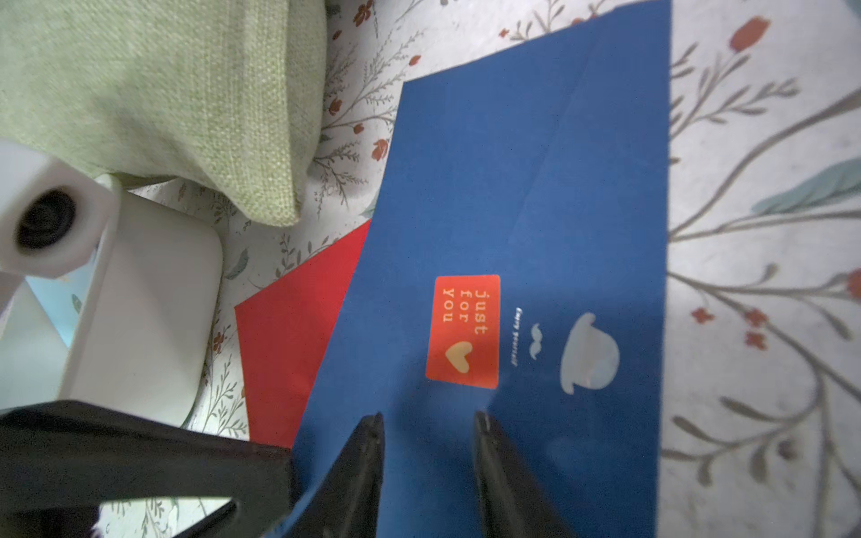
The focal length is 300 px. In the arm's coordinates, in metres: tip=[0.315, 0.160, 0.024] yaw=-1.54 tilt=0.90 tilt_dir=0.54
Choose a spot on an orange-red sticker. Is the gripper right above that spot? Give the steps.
Orange-red sticker: at (464, 323)
Where the gripper would land: (446, 428)
Offset right in the image ≈ 0.008 m
Offset up in the image ≈ 0.034 m
Image right, in the arm's axes = (cos(yaw), sin(yaw)) = (cos(-1.54), sin(-1.54)) = (0.031, -1.000)
Image up, in the arm's axes = (-sin(yaw), cos(yaw)) = (1.000, 0.031)
Move = offset right × image right + offset up × image up = 0.008 × (0.031, -1.000) + 0.034 × (1.000, 0.031) = (0.034, -0.007) m
New position = tip + move = (0.315, 0.160) + (0.034, -0.007) = (0.349, 0.153) m
Distance to move = √(0.034² + (-0.007)²) = 0.035 m
Lined up (within 0.02 m)? 0.035 ≥ 0.02, so no
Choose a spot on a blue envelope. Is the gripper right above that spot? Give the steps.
Blue envelope: at (524, 191)
Where the gripper would land: (446, 428)
Offset right in the image ≈ 0.033 m
Offset up in the image ≈ 0.077 m
Image right, in the arm's axes = (cos(yaw), sin(yaw)) = (cos(-1.54), sin(-1.54)) = (0.031, -1.000)
Image up, in the arm's axes = (-sin(yaw), cos(yaw)) = (1.000, 0.031)
Move = offset right × image right + offset up × image up = 0.033 × (0.031, -1.000) + 0.077 × (1.000, 0.031) = (0.078, -0.031) m
New position = tip + move = (0.315, 0.160) + (0.078, -0.031) = (0.393, 0.129) m
Distance to move = √(0.078² + (-0.031)²) = 0.084 m
Lined up (within 0.02 m)? 0.084 ≥ 0.02, so no
